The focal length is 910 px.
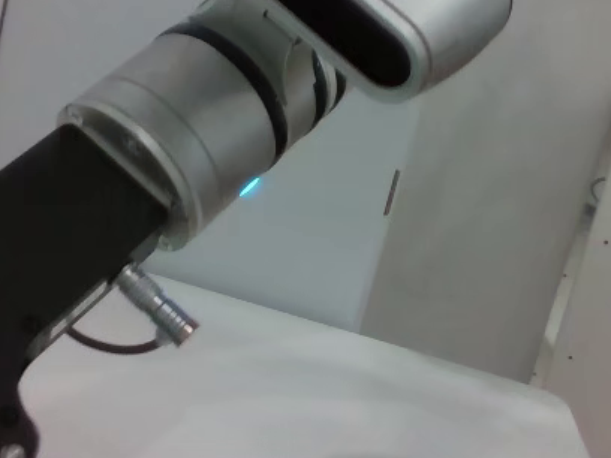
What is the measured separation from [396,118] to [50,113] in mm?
325

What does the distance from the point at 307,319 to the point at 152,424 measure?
351 millimetres

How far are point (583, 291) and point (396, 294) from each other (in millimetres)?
391

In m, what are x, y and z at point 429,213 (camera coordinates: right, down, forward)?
(0.225, -0.029, 1.661)

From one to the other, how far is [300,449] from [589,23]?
137.9 cm

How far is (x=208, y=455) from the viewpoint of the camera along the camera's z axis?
1.647 feet

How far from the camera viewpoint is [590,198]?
5.973 feet

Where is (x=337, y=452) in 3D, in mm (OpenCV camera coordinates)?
(19, 135, 554)

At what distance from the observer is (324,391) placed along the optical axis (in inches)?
25.96

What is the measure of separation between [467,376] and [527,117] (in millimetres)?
1000

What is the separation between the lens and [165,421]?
0.534 meters

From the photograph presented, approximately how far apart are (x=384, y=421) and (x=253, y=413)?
0.101m

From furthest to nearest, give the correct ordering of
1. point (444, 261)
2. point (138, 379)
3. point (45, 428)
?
point (444, 261)
point (138, 379)
point (45, 428)

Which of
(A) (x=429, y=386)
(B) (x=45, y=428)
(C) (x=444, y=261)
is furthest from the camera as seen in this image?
(C) (x=444, y=261)

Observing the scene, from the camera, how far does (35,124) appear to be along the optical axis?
34.09 inches

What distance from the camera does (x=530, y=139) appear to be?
1.715 m

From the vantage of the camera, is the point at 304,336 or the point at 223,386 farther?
the point at 304,336

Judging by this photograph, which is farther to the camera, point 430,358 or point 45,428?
point 430,358

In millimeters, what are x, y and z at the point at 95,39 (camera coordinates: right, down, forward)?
(-195, -176, 846)

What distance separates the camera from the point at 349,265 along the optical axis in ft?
2.794

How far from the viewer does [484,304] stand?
1780 millimetres

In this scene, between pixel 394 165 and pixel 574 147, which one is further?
pixel 574 147

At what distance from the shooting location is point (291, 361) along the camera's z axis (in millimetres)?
712
